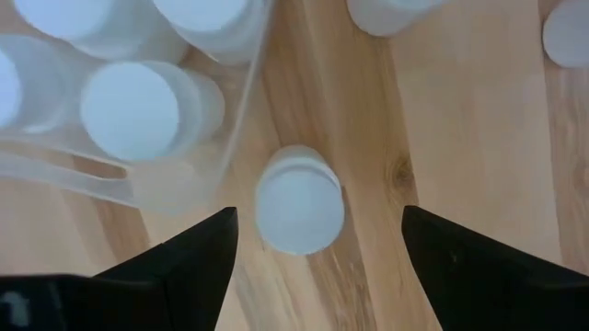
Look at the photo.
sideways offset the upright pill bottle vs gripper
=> That's 0.009 m to the left.
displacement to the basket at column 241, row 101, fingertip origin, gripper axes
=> 0.043 m to the left, 0.032 m up and 0.085 m forward, gripper frame.
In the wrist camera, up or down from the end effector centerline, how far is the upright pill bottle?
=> Nudge it 0.004 m up.
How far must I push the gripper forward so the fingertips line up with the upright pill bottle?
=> It's 0.009 m.
